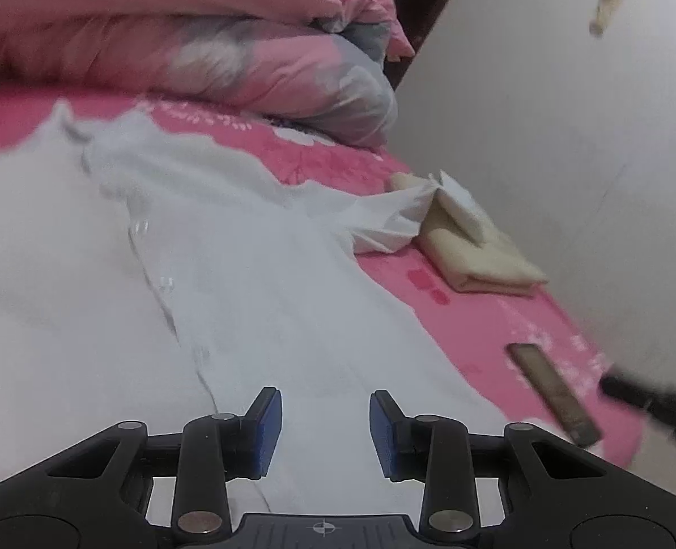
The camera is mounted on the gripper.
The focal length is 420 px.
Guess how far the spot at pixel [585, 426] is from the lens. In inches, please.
Its depth is about 18 inches.
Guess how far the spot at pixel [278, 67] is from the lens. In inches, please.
Its depth is about 26 inches.
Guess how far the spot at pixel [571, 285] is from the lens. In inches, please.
Its depth is about 52 inches.
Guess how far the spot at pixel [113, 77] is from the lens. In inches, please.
Its depth is about 17 inches.
